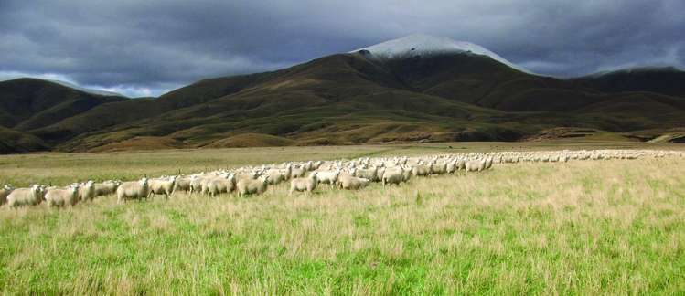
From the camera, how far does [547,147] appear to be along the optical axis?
6656cm

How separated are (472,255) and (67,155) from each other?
196 feet

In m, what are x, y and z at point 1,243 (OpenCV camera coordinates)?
(-6.46, 1.81, 8.62)

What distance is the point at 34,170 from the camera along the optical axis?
34.0 metres

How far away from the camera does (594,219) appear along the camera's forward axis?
32.6ft

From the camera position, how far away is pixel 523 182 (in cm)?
1806

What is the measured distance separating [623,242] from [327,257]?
5.00 metres

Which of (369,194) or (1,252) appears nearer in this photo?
(1,252)

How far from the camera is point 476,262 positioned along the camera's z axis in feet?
21.9

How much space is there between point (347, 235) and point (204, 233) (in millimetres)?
2920

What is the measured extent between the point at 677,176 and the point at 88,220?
2228 cm

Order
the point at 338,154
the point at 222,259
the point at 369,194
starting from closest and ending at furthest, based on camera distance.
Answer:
the point at 222,259 → the point at 369,194 → the point at 338,154

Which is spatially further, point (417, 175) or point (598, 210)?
point (417, 175)

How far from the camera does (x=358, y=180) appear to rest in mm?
17250

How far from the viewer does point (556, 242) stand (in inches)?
307

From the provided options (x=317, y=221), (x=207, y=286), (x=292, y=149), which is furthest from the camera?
(x=292, y=149)

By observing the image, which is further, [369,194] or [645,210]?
[369,194]

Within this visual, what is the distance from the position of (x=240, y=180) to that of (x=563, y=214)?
10792 mm

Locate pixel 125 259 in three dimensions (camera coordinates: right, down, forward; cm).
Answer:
(-351, 180, 738)

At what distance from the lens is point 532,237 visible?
8172 mm

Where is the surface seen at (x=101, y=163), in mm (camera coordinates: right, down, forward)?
(-21610, 1432, 40750)

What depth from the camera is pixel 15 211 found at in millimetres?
12453

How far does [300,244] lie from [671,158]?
36.7 meters
